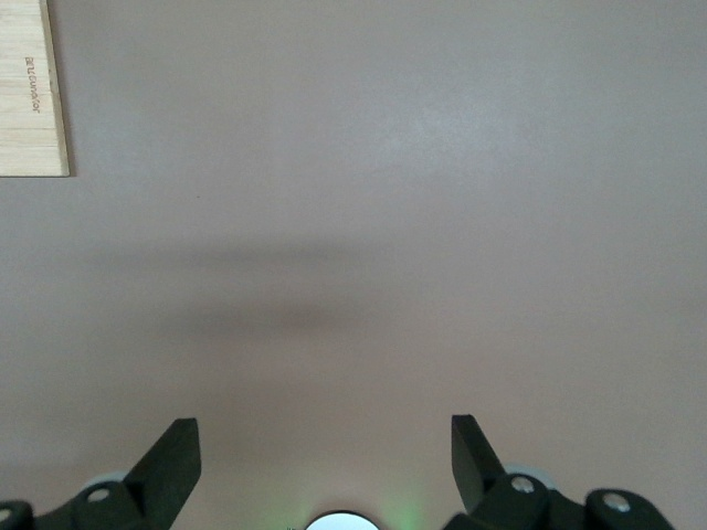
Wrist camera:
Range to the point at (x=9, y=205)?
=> 622 millimetres.
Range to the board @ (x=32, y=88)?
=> 576 millimetres.
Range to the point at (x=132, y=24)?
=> 569 millimetres.
